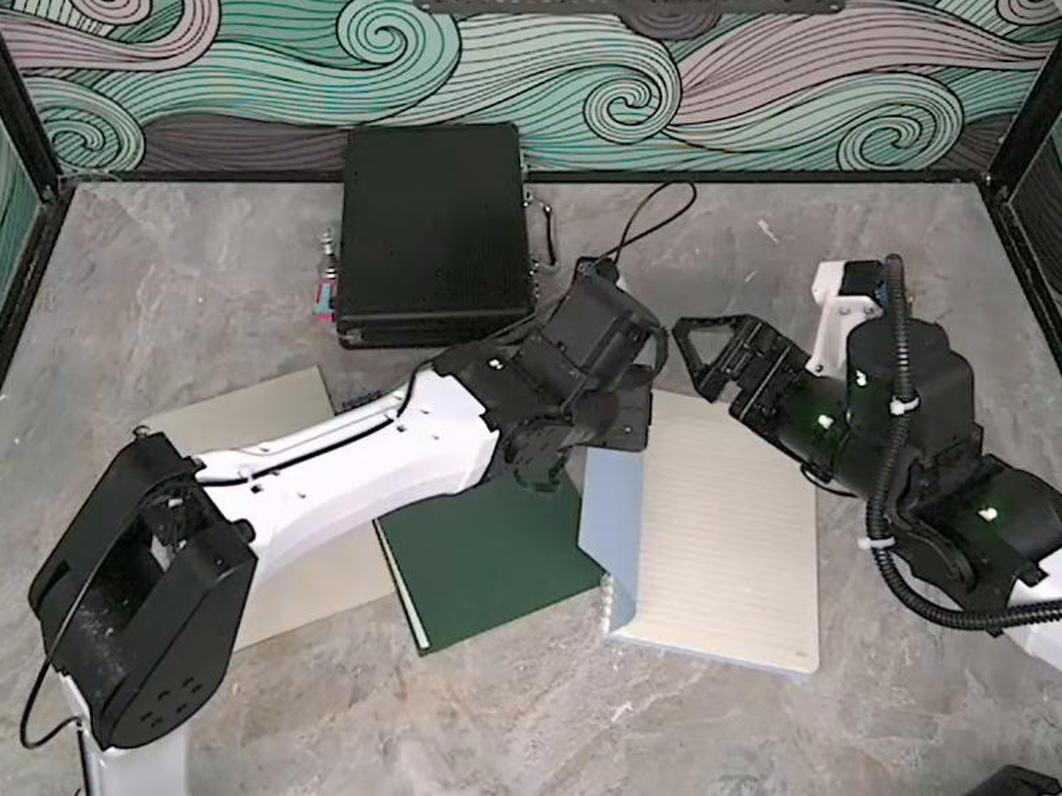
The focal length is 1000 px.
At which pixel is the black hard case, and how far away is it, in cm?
(429, 214), 118.1 cm
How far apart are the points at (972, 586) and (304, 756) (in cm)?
53.6
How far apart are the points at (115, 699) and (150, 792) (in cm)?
13.1
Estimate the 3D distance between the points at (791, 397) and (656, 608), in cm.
30.9
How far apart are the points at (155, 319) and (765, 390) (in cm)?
69.0
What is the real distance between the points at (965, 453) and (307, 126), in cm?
88.9
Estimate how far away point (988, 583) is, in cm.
54.1
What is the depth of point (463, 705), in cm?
83.8
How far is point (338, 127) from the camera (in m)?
1.236
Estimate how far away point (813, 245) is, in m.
1.169
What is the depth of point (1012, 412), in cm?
102.3
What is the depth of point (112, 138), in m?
1.244
